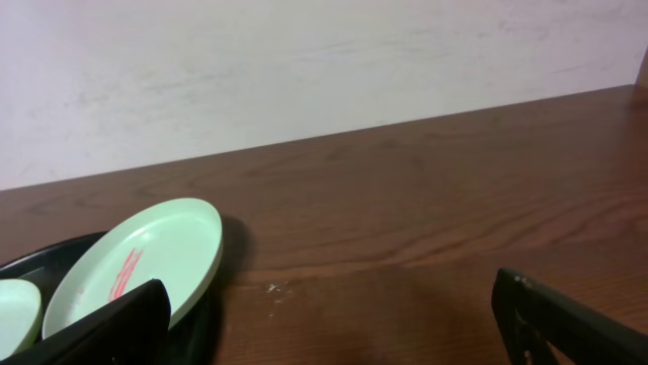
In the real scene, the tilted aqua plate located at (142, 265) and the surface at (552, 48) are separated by 70 cm, point to point.
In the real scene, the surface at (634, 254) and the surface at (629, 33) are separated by 47 cm, point to point.
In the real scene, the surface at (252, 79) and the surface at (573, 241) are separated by 49 cm, point to point.
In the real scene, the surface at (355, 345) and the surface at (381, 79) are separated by 44 cm, point to point.
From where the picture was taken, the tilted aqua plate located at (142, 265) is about 35 cm away.
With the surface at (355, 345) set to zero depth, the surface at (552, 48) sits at 30 cm.
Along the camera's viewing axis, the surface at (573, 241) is 31 cm out.
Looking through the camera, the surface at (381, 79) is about 57 cm away.
